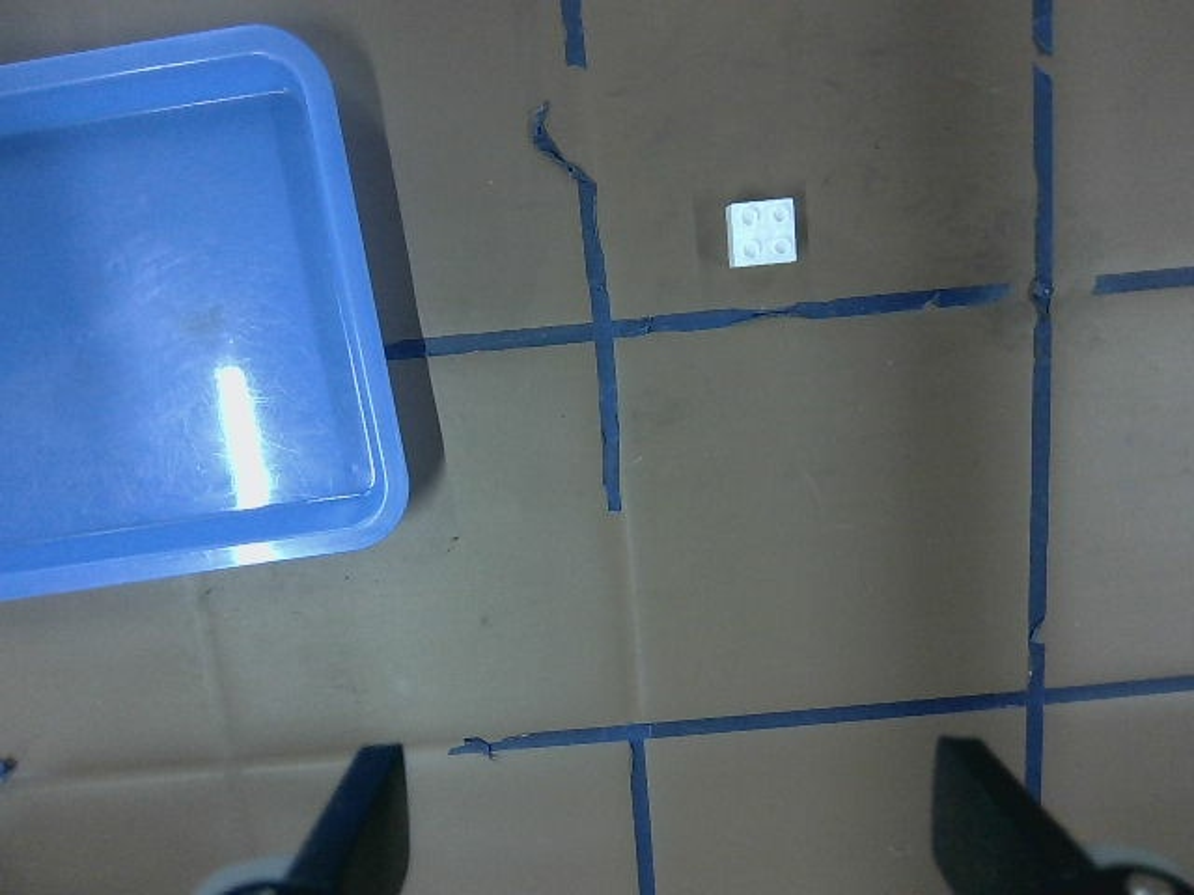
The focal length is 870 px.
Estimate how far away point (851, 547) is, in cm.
49.6
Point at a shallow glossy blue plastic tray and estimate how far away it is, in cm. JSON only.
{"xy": [196, 401], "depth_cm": 47.8}
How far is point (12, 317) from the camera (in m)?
0.468
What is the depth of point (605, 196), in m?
0.456
